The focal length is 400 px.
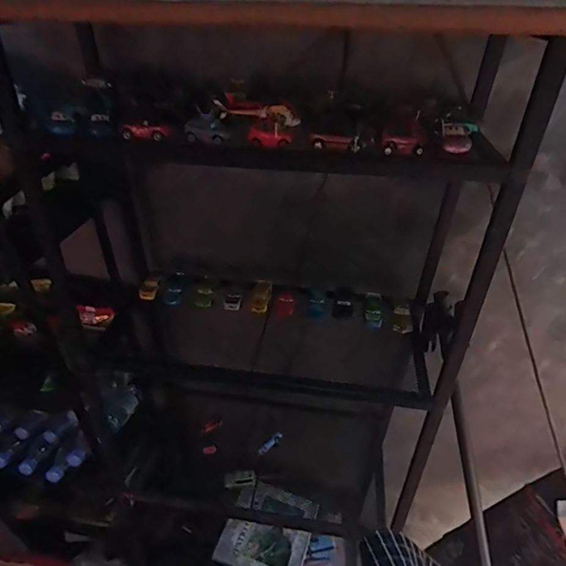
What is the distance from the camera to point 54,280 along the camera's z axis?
0.876 m

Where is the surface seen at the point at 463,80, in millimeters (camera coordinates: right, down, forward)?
(267, -299, 594)

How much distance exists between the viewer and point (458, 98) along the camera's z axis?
607mm

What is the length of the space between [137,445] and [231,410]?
0.276 metres

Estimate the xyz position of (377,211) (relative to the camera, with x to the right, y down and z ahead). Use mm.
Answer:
(166, -125, 704)

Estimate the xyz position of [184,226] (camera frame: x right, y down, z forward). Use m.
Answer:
(-0.205, -0.118, 0.839)

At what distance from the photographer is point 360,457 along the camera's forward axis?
113.5 centimetres

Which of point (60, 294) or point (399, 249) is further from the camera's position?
point (60, 294)

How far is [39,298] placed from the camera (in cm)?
88.4

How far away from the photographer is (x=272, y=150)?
1.496 feet

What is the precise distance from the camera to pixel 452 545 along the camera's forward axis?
3.820 feet

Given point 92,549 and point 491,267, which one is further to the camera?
point 92,549

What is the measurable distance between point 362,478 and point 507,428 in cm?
41.0

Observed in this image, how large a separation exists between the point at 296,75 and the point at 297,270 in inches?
14.42

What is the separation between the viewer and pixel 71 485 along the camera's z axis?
1094mm

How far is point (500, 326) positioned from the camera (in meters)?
0.834

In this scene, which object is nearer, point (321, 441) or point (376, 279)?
point (376, 279)

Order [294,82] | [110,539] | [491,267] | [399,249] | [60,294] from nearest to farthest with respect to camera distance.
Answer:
[491,267], [294,82], [399,249], [60,294], [110,539]

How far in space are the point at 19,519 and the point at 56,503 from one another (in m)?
0.095

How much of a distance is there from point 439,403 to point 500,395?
473 millimetres

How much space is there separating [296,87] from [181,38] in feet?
0.563

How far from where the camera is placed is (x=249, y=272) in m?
0.814

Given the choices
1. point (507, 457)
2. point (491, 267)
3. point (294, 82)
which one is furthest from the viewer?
point (507, 457)
